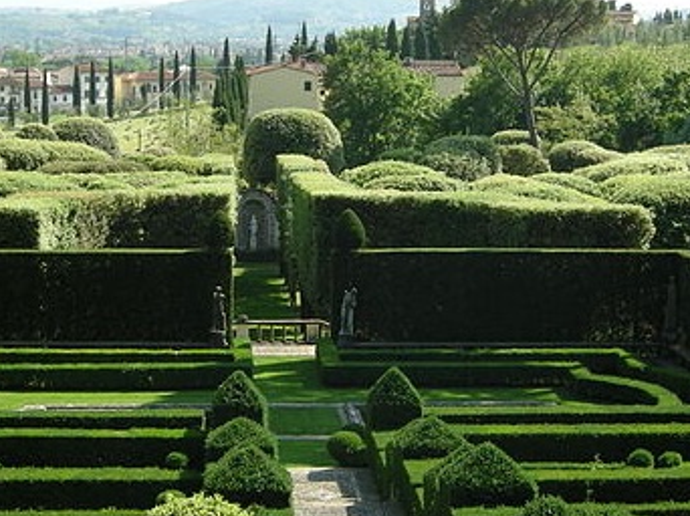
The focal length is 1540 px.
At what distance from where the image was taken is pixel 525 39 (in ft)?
249

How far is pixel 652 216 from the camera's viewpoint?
125ft

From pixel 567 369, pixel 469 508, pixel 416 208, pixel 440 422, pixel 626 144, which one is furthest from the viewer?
pixel 626 144

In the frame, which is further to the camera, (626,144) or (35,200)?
(626,144)

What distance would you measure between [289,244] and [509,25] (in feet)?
99.7

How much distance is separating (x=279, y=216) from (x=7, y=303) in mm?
20678

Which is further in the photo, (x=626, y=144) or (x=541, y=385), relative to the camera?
(x=626, y=144)

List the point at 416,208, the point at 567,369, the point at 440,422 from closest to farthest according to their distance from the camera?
1. the point at 440,422
2. the point at 567,369
3. the point at 416,208

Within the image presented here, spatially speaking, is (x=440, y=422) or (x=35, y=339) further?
(x=35, y=339)

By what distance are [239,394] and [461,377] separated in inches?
365

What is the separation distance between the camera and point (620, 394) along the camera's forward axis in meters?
29.3

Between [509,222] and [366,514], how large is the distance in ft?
55.2

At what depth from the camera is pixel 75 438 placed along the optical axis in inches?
889

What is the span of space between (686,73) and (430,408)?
53524 millimetres

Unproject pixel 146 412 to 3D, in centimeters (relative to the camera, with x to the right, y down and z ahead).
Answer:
(-323, 251, 2494)

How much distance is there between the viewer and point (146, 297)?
36.0m

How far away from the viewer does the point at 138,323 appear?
36109 mm

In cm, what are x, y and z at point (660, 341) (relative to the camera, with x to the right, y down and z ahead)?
(744, 197, 3595)

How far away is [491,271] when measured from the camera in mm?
35899

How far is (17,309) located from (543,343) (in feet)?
40.5

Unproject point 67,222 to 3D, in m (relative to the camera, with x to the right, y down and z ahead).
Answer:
(-7.08, -0.89, 39.46)

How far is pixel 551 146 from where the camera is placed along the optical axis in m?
70.8

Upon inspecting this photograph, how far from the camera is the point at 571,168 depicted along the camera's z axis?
61.3 meters
